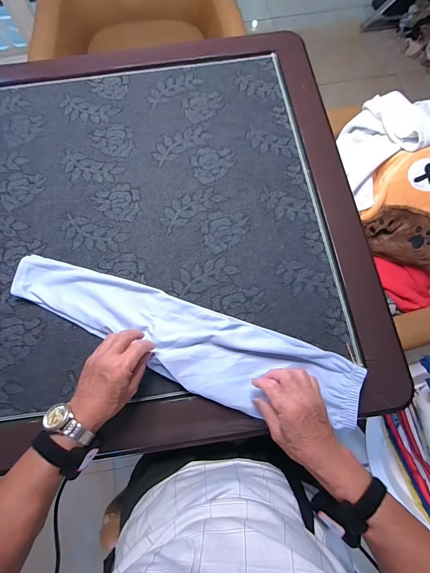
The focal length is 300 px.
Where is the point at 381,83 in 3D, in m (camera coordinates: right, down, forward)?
(0.972, -1.172, 1.824)

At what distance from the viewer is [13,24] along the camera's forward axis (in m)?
1.844

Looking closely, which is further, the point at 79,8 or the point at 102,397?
the point at 79,8

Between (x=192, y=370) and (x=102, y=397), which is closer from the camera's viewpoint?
(x=102, y=397)

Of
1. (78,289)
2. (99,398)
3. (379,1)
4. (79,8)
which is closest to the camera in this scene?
(99,398)

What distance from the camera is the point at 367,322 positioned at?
1.842 feet

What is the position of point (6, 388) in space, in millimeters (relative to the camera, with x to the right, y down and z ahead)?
(-381, 190, 527)

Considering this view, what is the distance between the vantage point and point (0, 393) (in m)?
0.527

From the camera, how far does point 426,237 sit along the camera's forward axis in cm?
79.0

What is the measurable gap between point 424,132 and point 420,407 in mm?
652

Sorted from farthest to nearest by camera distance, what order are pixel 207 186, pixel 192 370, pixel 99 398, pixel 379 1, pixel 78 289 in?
pixel 379 1 → pixel 207 186 → pixel 78 289 → pixel 192 370 → pixel 99 398

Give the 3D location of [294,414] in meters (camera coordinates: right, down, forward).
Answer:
(0.109, 0.178, 0.399)

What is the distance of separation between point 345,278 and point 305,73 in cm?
55.4

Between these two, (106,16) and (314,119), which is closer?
(314,119)

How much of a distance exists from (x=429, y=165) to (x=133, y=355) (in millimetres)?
845

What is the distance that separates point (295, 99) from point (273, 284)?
480 millimetres

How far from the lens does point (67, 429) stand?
1.266 ft

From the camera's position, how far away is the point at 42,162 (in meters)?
0.701

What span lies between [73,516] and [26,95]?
4.295 feet

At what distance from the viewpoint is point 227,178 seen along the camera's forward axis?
2.218 ft

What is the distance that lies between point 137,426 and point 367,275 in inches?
20.69

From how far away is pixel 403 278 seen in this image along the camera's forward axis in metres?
0.840

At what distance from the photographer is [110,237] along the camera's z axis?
2.076 ft
